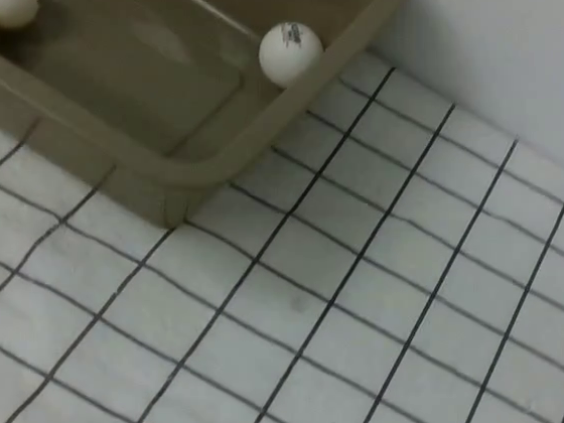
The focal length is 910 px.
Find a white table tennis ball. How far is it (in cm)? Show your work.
Location: (288, 45)
Opposite edges: (264, 74), (310, 28)
Apparent size = sqrt((310 - 264)**2 + (74 - 28)**2) = 65 px
True size ~ 3.9 cm
Distance from the camera = focal length * true size / apparent size = 910 * 3.9 / 65 = 54.6 cm
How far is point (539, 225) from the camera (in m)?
0.58
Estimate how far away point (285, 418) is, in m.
0.46
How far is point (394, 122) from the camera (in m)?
0.59
